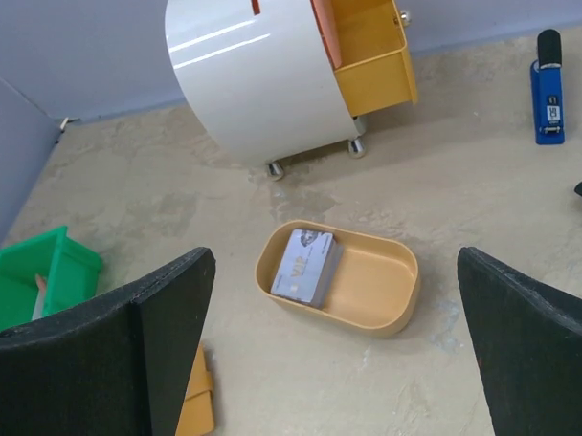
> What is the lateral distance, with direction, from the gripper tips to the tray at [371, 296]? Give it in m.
I'd say 0.039 m to the right.
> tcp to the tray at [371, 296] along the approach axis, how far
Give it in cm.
The tray at [371, 296] is 14.1 cm ahead.
